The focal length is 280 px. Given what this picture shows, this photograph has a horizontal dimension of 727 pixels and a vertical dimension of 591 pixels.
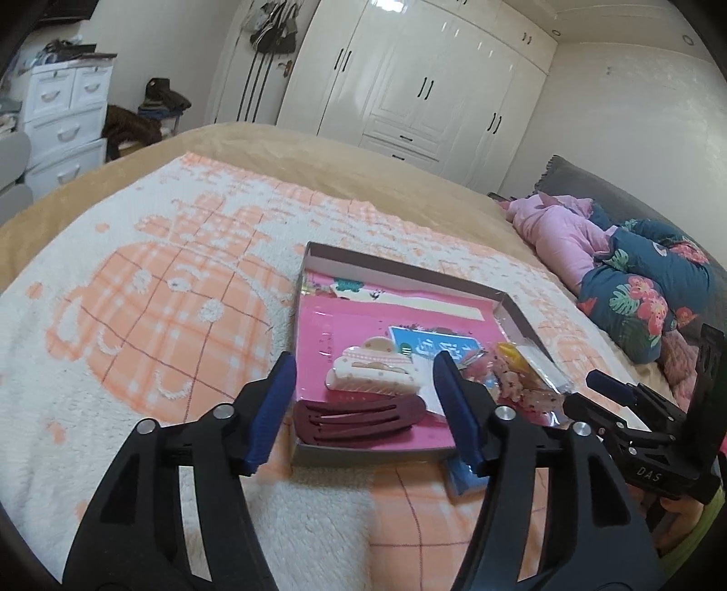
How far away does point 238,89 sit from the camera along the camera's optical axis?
7.306ft

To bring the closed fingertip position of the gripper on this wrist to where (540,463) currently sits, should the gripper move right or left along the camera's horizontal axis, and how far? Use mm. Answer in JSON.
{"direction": "right", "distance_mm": 53}

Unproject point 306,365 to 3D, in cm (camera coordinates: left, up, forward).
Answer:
(4.6, -6.1, 21.6)

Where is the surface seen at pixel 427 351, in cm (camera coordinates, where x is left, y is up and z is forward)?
(-6.6, -6.3, 27.6)

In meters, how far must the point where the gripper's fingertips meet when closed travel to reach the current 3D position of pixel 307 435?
0.054

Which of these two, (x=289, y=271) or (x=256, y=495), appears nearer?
(x=256, y=495)

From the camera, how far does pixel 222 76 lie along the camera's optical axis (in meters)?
2.086

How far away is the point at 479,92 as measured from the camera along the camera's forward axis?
80.01 inches

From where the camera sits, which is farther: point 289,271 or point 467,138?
point 467,138

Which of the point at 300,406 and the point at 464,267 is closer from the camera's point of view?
the point at 300,406

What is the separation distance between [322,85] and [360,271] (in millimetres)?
2426

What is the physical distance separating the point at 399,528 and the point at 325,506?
0.165ft

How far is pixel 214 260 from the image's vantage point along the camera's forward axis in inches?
10.67

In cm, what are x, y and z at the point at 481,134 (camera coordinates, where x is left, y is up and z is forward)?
(-117.3, 153.7, 229.3)

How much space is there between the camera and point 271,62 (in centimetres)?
206.5

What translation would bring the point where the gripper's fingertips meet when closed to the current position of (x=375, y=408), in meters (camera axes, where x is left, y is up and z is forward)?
(-0.009, -0.048, 0.053)

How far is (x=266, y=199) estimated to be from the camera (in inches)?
17.26

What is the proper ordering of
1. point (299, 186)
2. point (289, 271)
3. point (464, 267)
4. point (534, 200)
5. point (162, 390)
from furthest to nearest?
point (534, 200), point (299, 186), point (464, 267), point (289, 271), point (162, 390)

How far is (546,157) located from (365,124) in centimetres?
172.9

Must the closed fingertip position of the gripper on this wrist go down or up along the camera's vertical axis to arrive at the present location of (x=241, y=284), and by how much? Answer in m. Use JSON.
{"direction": "up", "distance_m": 0.039}

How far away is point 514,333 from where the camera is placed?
0.351 m

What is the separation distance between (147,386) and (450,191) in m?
1.350

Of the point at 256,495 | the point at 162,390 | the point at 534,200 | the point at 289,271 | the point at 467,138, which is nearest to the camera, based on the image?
the point at 256,495

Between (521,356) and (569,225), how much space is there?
0.806 meters

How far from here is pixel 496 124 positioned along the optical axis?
2226 mm

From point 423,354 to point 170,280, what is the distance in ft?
0.856

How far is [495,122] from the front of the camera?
2.211 metres
